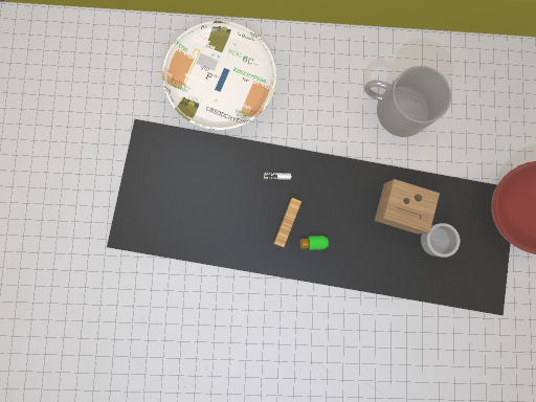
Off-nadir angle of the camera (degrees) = 7
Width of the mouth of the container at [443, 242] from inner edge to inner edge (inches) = 2
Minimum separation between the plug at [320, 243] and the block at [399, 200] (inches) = 3
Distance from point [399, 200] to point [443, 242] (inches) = 5
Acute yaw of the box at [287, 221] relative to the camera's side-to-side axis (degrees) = 69
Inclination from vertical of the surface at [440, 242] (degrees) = 90
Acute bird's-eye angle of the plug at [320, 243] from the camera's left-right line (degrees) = 3
